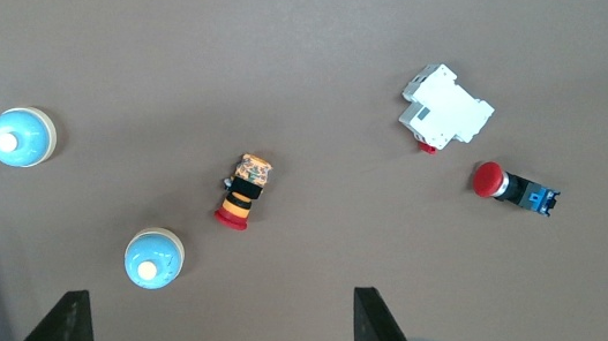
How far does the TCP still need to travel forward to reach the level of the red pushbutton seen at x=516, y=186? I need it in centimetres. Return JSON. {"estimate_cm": 29.2}
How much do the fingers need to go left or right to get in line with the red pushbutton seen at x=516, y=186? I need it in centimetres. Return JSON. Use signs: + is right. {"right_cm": 28.8}
